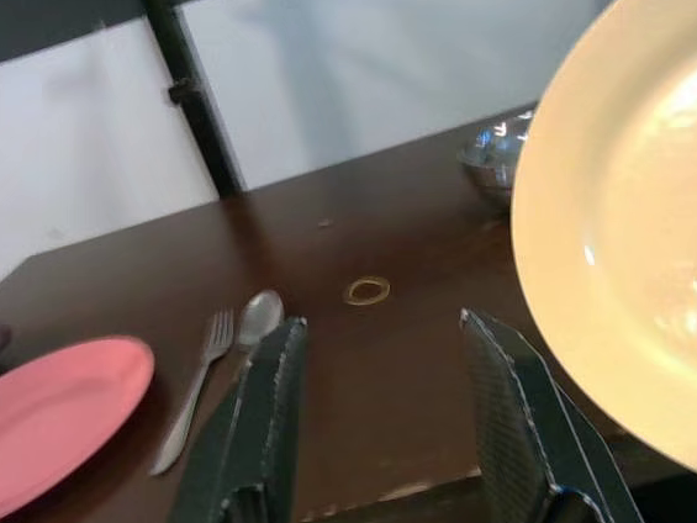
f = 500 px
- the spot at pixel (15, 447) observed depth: 39.4 cm.
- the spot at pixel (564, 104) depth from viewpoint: 19.3 cm.
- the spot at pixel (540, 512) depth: 6.9 cm.
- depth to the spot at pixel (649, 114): 19.2 cm.
